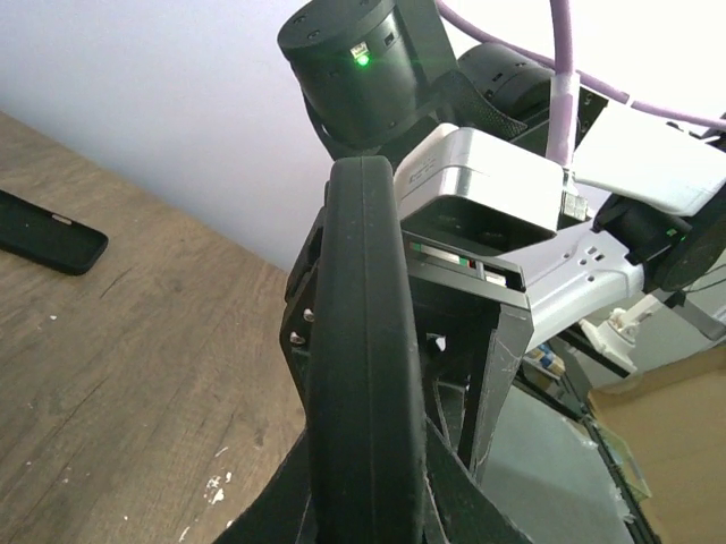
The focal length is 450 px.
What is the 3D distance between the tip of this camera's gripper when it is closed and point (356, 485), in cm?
4.3

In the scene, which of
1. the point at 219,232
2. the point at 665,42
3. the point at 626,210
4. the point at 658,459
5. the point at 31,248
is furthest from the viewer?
the point at 658,459

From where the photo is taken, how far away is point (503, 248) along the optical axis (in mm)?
159

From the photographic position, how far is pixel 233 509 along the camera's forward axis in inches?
14.39

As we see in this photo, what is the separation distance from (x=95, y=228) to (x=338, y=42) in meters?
0.46

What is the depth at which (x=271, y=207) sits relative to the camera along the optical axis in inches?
27.93

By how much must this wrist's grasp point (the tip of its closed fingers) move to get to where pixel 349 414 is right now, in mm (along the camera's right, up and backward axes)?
(-3, 18, 41)

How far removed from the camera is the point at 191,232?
63.3cm

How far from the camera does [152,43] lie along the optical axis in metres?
0.61

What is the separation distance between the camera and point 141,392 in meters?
0.40

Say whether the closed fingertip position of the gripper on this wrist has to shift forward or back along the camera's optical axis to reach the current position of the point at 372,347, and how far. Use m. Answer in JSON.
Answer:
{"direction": "back", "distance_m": 0.037}

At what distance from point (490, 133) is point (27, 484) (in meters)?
0.37

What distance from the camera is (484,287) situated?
0.19 m

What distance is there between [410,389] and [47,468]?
0.37 meters

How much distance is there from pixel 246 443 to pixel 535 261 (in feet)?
1.08

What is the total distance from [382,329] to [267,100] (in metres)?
0.65

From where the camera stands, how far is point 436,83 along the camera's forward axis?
22.4 cm

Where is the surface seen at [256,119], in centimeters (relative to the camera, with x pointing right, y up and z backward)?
(-16.3, 23.0, -65.1)

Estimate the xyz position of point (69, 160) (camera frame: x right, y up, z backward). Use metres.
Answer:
(-0.406, 0.158, -0.599)

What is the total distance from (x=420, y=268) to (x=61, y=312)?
0.39 m

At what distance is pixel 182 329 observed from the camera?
48.4 cm

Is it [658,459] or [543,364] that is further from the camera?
[658,459]

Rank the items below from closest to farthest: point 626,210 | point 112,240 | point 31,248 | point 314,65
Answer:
1. point 314,65
2. point 626,210
3. point 31,248
4. point 112,240

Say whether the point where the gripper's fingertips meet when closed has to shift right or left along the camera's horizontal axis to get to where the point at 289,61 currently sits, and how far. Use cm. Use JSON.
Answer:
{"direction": "left", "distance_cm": 3.7}

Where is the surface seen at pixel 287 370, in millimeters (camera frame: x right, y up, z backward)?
(-96, -113, -532)

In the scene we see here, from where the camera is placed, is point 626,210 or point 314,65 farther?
point 626,210

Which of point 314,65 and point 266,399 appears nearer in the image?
point 314,65
